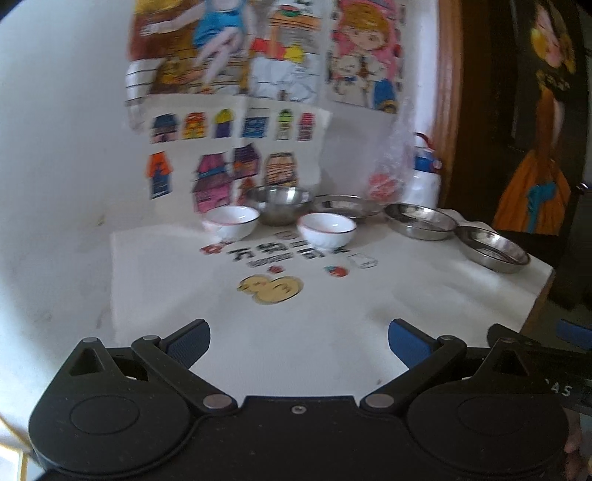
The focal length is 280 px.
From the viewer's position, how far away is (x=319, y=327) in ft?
0.862

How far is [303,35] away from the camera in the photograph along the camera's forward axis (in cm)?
43.0

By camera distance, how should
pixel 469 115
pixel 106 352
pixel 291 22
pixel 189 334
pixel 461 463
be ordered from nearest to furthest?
pixel 461 463 < pixel 106 352 < pixel 189 334 < pixel 291 22 < pixel 469 115

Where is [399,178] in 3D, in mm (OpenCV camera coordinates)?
(242, -185, 614)

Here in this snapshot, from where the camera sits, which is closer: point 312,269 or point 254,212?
point 312,269

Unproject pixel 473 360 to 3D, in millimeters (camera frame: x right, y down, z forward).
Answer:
(62, 37, 78)

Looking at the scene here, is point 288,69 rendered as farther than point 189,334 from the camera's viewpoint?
Yes

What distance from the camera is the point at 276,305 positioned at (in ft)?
0.951

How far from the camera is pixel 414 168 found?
2.003ft

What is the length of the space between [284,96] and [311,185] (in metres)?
0.206

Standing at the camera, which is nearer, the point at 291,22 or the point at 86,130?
the point at 86,130

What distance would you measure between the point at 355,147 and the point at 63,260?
26.55 inches

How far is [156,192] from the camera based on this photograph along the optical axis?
1.410 ft

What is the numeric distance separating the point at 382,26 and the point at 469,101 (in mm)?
317

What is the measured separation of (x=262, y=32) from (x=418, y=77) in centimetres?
49.0

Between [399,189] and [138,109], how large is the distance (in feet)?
1.942

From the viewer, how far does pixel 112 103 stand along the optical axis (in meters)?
0.320

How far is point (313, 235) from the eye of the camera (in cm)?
39.1

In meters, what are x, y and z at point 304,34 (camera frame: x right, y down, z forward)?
(0.011, -0.448, 0.429)

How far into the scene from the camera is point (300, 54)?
448 millimetres

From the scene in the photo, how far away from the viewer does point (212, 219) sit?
42.6cm

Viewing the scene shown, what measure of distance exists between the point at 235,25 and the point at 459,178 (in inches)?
27.27

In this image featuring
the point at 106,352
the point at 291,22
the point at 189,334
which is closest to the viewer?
the point at 106,352
